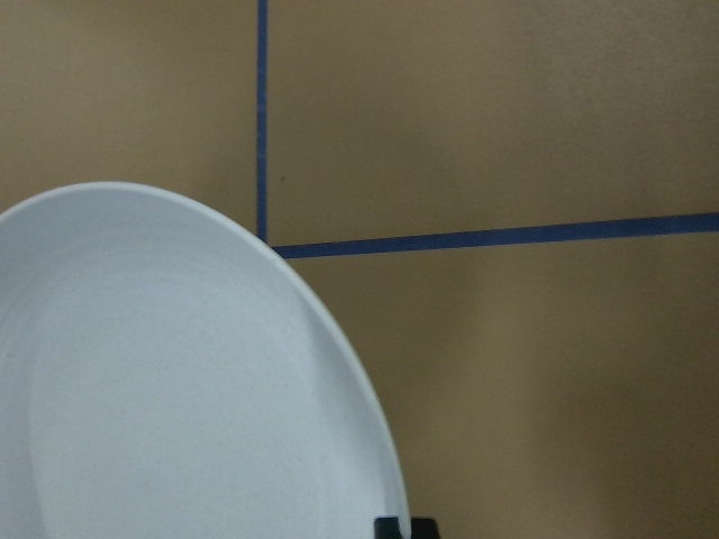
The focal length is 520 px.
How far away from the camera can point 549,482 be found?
11.88 inches

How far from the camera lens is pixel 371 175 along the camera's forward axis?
1.197ft

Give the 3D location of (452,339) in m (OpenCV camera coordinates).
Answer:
(0.058, 0.046, 0.332)

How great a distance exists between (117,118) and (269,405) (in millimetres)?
406

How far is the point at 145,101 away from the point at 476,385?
1.247 ft

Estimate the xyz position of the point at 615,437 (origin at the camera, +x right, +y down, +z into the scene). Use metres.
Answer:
(0.141, 0.094, 0.288)

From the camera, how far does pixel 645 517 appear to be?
280 mm

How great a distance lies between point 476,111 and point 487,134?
1.7cm

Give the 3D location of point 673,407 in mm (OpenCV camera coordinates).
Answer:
(167, 74, 277)

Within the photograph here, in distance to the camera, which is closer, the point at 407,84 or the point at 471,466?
the point at 471,466

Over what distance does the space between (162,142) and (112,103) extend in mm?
82

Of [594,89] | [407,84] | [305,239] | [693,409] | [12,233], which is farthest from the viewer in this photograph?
[305,239]

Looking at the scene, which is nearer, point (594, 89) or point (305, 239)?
point (594, 89)

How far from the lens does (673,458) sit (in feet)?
0.904

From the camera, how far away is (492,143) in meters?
0.328

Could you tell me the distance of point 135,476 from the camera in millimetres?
201

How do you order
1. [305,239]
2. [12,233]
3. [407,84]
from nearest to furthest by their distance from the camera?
[12,233]
[407,84]
[305,239]

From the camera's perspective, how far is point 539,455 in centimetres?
30.5

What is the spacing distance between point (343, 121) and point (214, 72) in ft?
0.454

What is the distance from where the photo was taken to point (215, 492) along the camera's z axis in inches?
7.53

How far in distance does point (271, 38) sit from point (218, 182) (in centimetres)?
12.2

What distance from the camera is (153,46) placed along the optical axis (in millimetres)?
472

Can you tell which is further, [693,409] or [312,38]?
[312,38]
